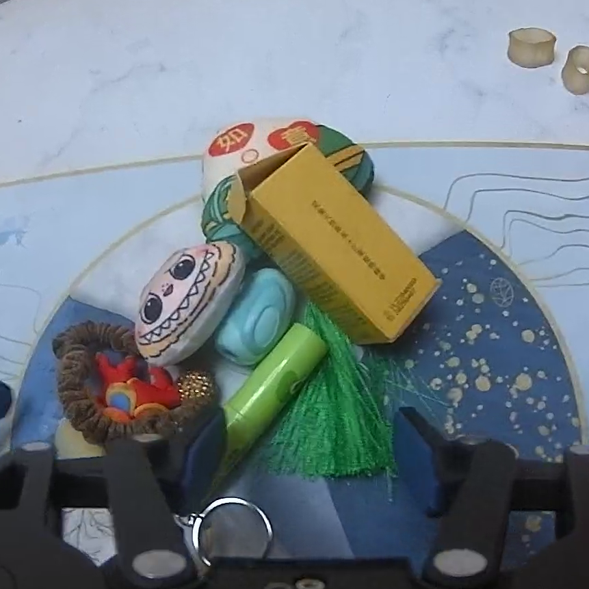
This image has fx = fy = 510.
Query: The yellow carton at (331,243): how wide? (Unit: meters) Number only.
Result: 0.040
Query: Which measures more along its longest side: the yellow carton at (331,243) or the skull-face plush at (187,296)?
Result: yellow carton
Query: What is the distance between the lime-green tube at (286,367) and the skull-face plush at (187,296), measured point to point? (Unit: meters) Number only.
Result: 0.044
